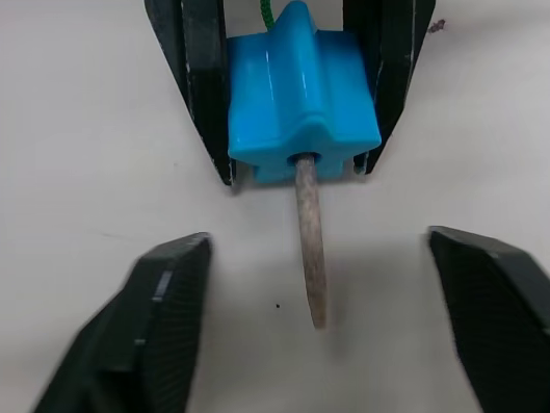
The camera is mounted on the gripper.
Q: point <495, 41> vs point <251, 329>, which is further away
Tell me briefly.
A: Point <495, 41> is deeper.
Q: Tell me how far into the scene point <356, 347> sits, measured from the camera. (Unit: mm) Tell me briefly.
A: Roughly 95 mm.
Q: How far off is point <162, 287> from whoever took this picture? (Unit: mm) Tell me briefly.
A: Maybe 72 mm.
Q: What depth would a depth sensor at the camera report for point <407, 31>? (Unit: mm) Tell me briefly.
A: It's 86 mm away.
